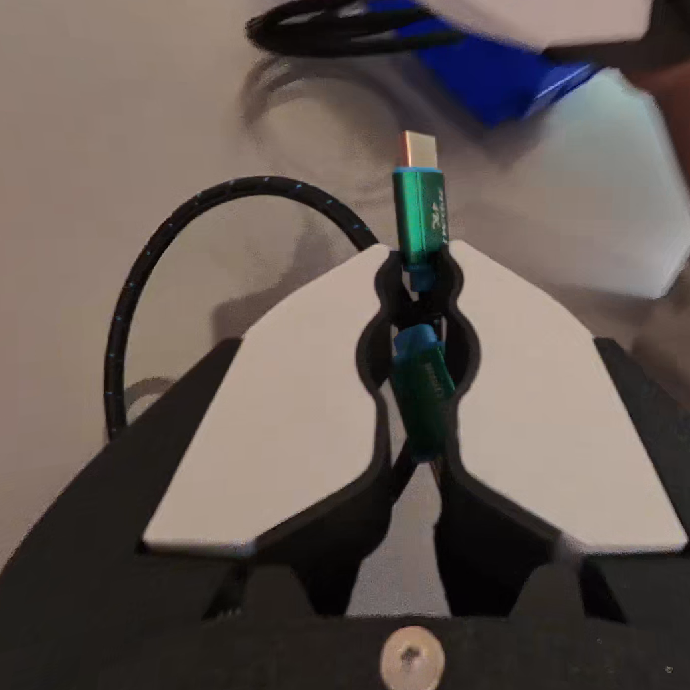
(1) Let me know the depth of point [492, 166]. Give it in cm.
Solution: approximately 39.2 cm
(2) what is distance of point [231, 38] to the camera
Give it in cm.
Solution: approximately 35.9 cm
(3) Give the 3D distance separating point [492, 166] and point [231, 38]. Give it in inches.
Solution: approximately 8.1 in
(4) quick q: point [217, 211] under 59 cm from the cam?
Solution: yes
